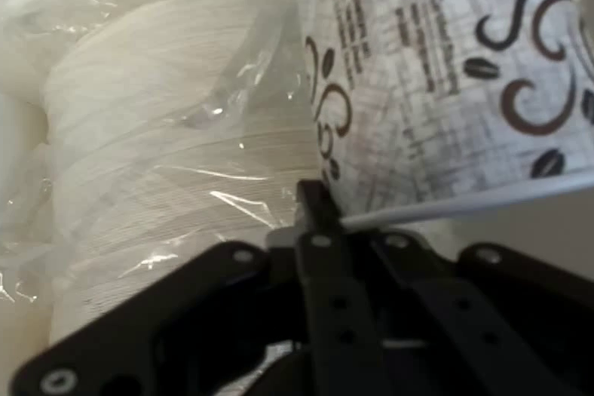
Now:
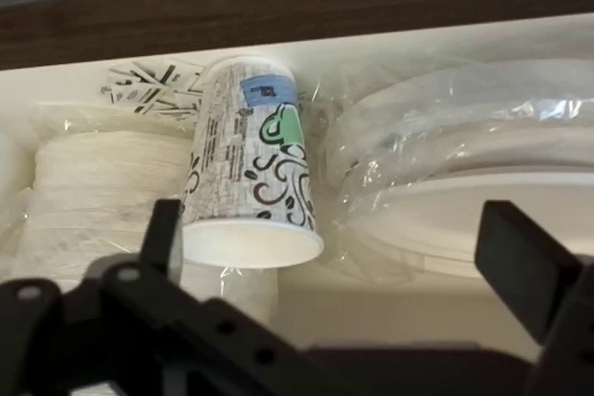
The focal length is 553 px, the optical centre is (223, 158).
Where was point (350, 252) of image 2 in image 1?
hidden
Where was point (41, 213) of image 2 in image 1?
[65, 168]
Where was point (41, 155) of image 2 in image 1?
[47, 93]
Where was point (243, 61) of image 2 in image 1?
out of view
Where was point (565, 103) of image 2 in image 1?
out of view
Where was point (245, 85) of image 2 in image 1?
out of view
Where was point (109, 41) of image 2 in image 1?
out of view
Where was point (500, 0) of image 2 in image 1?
out of view
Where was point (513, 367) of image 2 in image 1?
on the gripper
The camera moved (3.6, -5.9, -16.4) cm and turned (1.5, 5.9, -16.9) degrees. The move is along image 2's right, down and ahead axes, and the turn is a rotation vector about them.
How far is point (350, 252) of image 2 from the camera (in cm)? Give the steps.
Match in image 1: hidden, so can't triangulate
Depth ≈ 46.4 cm
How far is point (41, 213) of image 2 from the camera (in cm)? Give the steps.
Match in image 1: (65, 168)
Lens distortion: small
With the camera's turn undone = (65, 168) rotated by (-1.5, -5.9, 16.9) degrees = (4, 126)
Disparity in y = 126 - 213 = -87 px
Pixels from centre = 126 - 158 = -32 px
Depth = (focal length * move down - pixels from centre * move ahead) / disparity = (553 * (-5.9) - (-32) * (-16.4)) / (-87) = (-3262.7 - 524.8) / (-87) = -3787.5 / (-87) = 43.5 cm
